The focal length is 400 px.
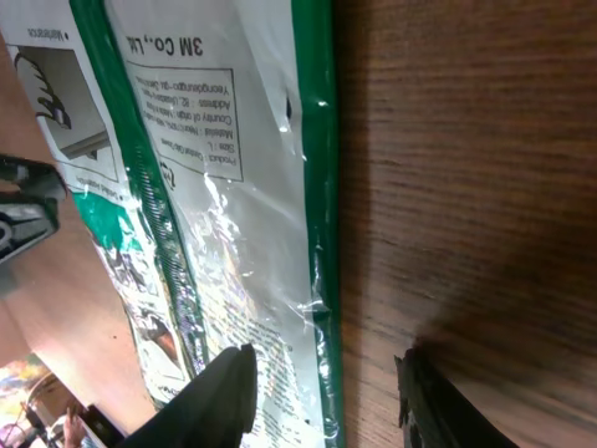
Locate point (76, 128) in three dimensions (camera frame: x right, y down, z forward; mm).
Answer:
(-74, -32, 137)

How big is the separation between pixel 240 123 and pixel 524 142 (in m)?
0.06

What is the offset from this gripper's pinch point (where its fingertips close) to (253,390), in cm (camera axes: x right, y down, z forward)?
(-1.6, 0.8, 0.8)

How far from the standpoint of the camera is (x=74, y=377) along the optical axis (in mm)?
563

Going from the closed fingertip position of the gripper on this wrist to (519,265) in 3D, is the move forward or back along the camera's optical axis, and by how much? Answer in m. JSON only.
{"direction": "back", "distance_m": 0.025}

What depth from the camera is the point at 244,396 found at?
91 millimetres

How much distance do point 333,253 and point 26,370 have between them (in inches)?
114.21

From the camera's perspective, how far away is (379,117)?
3.00 inches

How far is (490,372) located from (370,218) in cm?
4.2

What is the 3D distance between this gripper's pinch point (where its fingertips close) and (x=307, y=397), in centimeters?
3.5

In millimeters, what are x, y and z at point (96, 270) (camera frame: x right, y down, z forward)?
(-122, 28, 250)

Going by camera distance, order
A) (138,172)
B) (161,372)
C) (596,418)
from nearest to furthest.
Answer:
(596,418)
(138,172)
(161,372)

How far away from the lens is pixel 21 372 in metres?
2.38

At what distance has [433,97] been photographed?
0.07 m

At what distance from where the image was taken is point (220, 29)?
80 mm

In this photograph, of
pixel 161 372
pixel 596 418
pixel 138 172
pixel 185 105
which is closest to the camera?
pixel 596 418

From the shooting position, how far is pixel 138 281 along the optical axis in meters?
0.16

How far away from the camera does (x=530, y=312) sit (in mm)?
72

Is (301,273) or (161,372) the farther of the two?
(161,372)

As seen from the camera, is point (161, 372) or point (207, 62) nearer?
point (207, 62)

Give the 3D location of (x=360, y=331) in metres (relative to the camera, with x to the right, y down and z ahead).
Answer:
(0.017, 0.029, 0.107)

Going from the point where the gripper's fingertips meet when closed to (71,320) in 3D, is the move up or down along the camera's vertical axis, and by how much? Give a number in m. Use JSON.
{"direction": "down", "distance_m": 0.055}

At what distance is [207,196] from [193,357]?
3.30 inches

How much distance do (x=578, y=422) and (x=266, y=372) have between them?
0.09 meters

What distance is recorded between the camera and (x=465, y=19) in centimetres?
5.9

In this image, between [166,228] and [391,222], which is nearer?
[391,222]

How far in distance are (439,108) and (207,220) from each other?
70 millimetres
